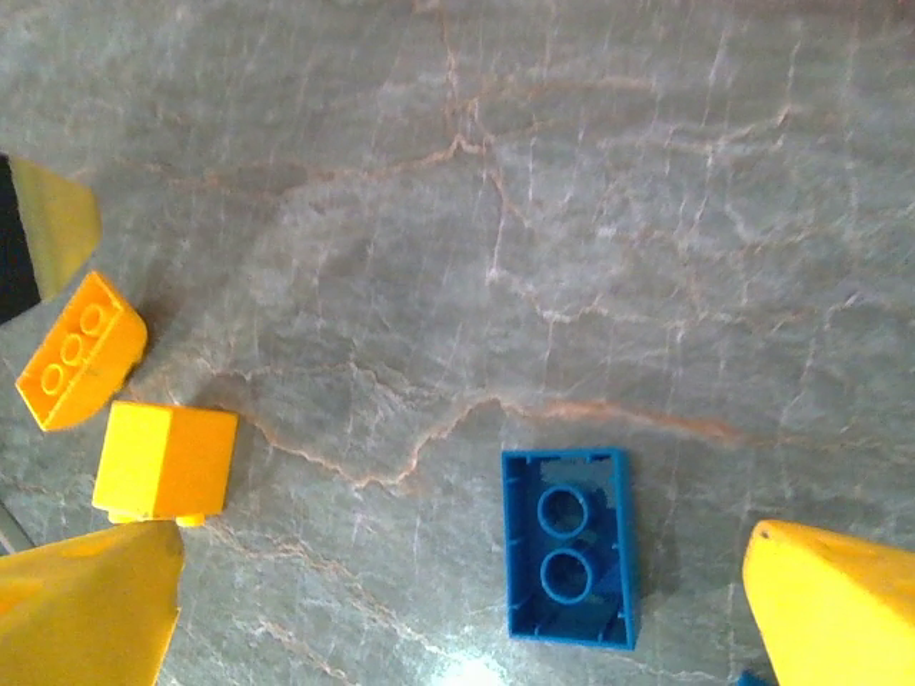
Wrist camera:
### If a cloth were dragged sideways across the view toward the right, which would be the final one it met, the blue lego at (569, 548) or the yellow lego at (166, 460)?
the blue lego

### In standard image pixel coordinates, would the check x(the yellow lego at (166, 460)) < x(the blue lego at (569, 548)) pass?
yes

